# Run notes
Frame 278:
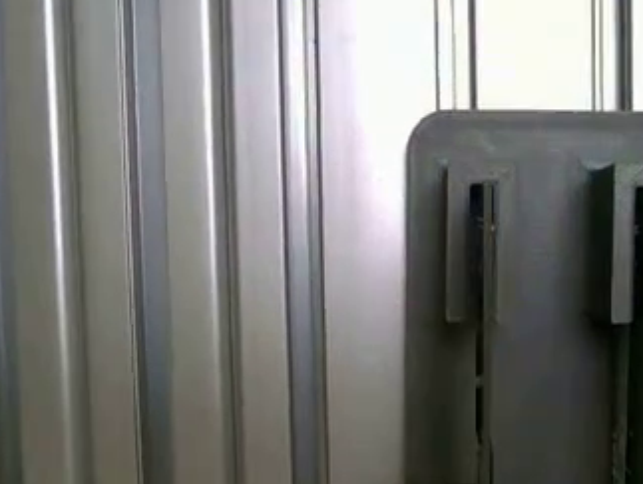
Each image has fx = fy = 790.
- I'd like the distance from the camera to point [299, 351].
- Estimated at 203 millimetres.
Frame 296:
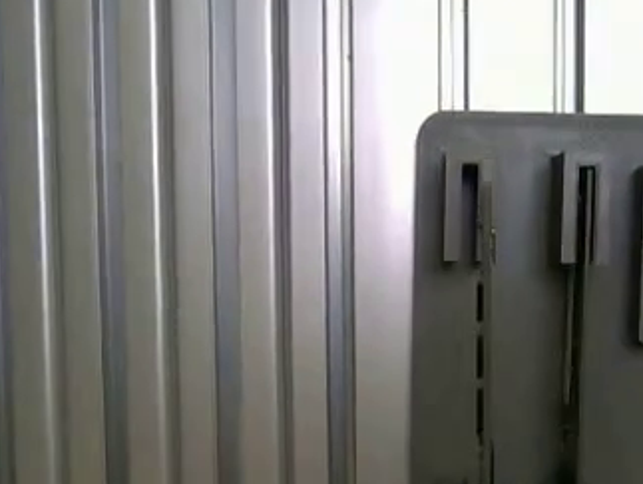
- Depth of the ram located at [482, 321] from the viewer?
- Estimated at 258 millimetres.
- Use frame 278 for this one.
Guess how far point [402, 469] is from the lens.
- About 195 millimetres.
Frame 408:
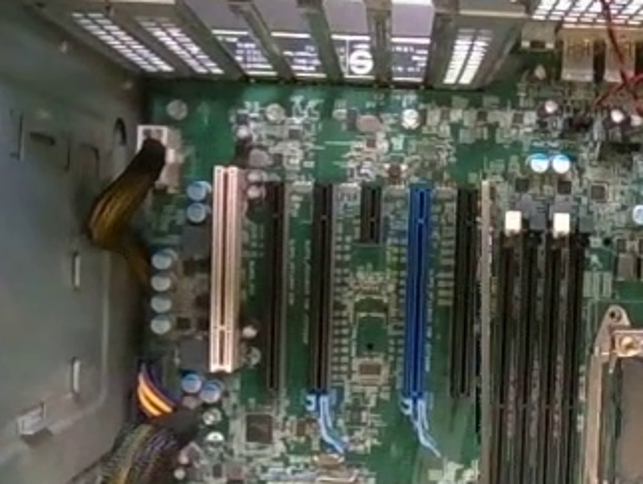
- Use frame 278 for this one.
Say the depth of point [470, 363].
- Roughly 190 millimetres from the viewpoint.
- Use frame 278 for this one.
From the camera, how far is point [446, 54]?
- Its depth is about 200 millimetres.
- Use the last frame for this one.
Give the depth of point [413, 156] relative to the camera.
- Looks like 344 millimetres.
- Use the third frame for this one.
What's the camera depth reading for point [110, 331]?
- Around 331 millimetres.
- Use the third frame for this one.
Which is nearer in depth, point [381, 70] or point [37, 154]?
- Point [37, 154] is closest.
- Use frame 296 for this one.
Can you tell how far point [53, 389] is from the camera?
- Depth: 284 millimetres.
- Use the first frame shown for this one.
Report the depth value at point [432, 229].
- Roughly 192 millimetres from the viewpoint.
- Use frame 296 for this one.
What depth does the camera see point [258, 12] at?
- I'd say 278 millimetres.
